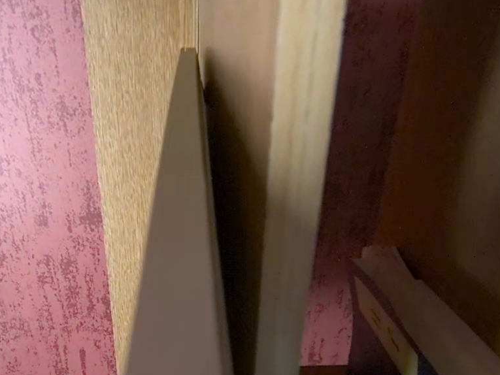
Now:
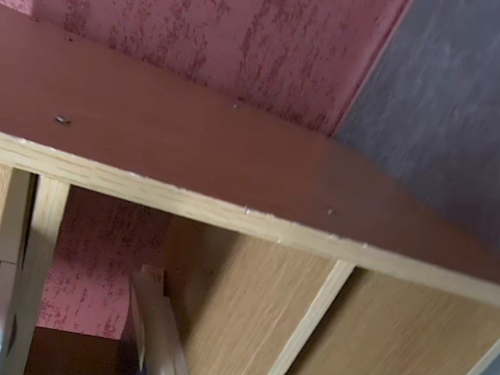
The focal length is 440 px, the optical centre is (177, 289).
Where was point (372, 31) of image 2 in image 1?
out of view
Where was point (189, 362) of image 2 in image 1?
out of view
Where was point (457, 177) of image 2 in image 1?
out of view
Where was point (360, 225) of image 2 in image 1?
out of view
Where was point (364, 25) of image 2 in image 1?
out of view
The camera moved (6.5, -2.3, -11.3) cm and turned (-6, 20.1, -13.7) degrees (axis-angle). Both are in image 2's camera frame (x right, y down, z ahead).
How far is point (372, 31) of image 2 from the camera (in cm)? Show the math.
Match in image 1: out of view, so can't triangulate
Estimated depth ≈ 49.0 cm
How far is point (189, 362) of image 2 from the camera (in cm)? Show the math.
Match in image 1: out of view, so can't triangulate
Estimated depth ≈ 38.2 cm
